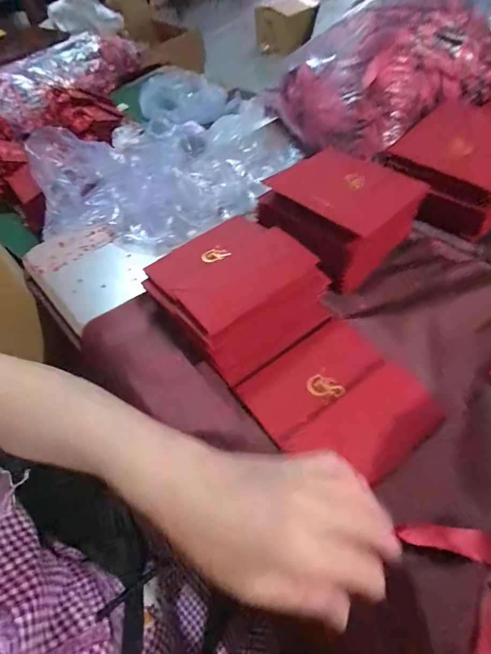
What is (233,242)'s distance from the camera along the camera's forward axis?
0.400 meters

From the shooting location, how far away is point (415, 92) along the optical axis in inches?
19.10

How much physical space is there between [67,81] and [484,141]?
1294 mm

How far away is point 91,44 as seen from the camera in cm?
126.2

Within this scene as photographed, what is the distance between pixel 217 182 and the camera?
1.765ft

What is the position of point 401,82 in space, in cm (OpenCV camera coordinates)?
(20.6, -32.3, 47.6)

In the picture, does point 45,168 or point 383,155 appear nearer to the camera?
point 383,155

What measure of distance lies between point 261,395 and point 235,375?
32mm

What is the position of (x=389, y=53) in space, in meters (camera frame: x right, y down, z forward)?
(0.188, -0.358, 0.472)

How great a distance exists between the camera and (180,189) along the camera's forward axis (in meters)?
0.524

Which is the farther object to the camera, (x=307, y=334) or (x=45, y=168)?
(x=45, y=168)

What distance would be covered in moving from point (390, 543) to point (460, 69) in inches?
24.03

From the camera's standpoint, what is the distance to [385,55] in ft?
1.548

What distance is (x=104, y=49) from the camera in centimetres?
125.0

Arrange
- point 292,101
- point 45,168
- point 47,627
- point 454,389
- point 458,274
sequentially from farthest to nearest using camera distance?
1. point 45,168
2. point 292,101
3. point 458,274
4. point 454,389
5. point 47,627

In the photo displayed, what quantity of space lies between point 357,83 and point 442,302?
0.313 metres

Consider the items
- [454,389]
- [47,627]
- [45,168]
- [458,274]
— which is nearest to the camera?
[47,627]

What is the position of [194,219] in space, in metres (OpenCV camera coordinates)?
(-0.071, -0.150, 0.502)

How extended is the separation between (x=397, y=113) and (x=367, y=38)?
0.118 metres

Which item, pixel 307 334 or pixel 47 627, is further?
pixel 307 334

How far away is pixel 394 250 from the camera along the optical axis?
0.440 m

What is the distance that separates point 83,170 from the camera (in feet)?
2.597

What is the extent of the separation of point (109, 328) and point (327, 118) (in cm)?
40.8
